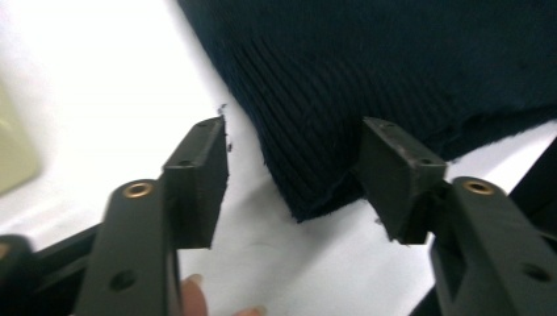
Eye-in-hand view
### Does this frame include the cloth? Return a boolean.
true

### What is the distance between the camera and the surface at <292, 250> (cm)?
about 11.1 cm

